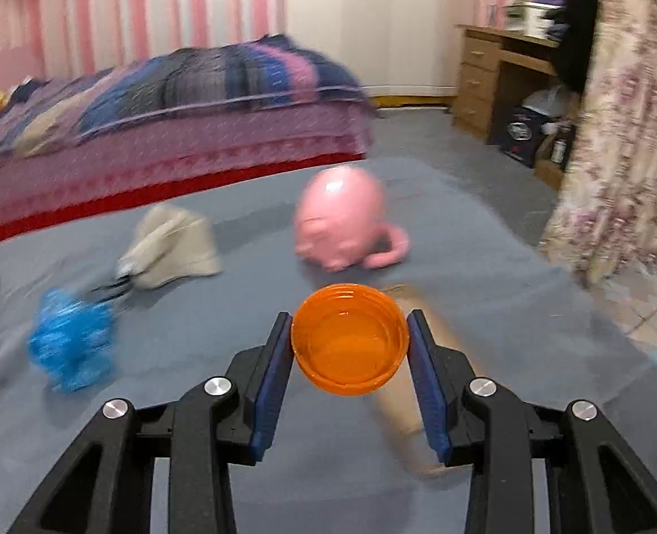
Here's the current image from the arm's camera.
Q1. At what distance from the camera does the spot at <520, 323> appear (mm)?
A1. Approx. 253 millimetres.

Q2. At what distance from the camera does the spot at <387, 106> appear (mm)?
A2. Approx. 2503 millimetres.

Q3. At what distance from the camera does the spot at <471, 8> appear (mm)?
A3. Approx. 2083 millimetres.

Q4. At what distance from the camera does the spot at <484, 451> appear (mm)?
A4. Approx. 56 millimetres.

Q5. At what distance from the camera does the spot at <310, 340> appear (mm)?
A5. Approx. 121 millimetres.

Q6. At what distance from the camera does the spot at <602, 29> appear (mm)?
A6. Approx. 473 millimetres.

